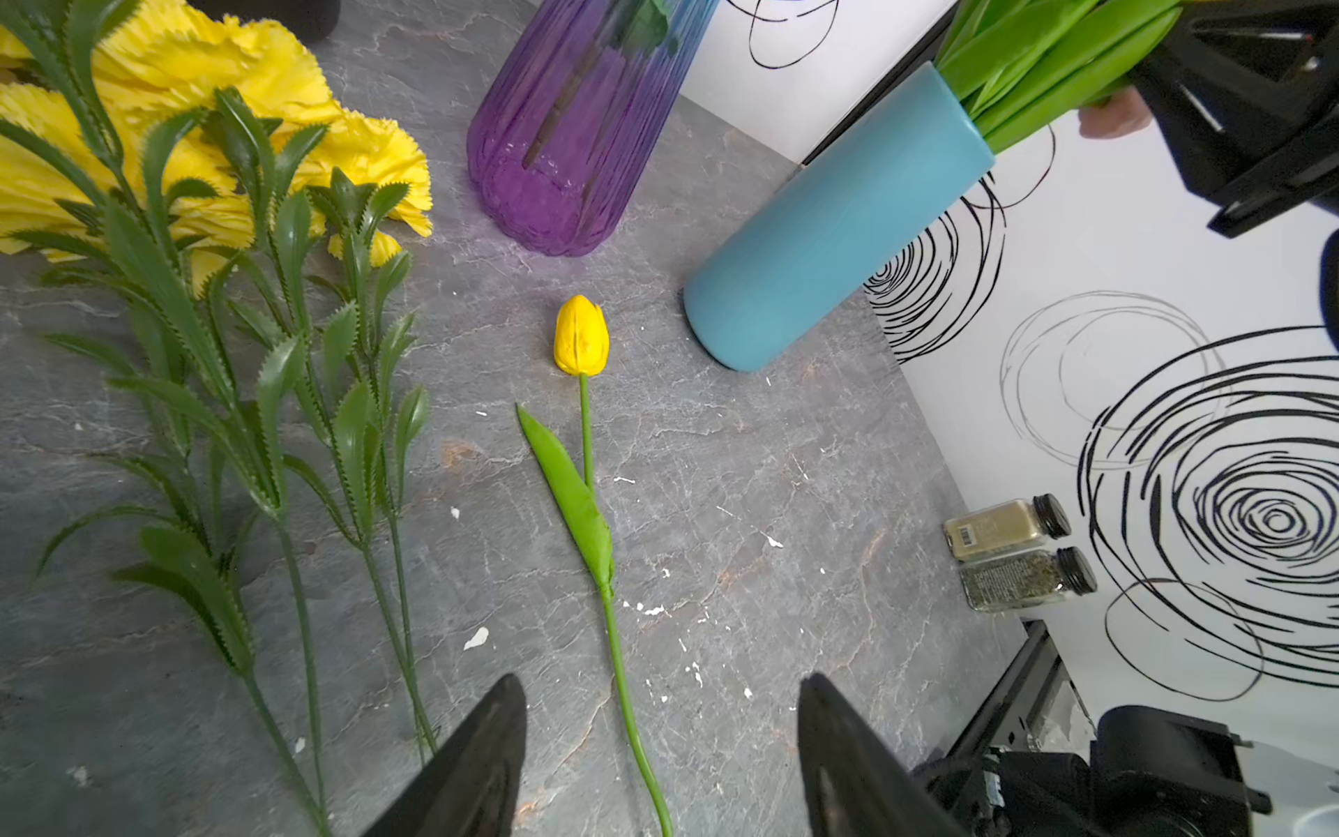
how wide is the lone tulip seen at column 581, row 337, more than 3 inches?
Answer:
no
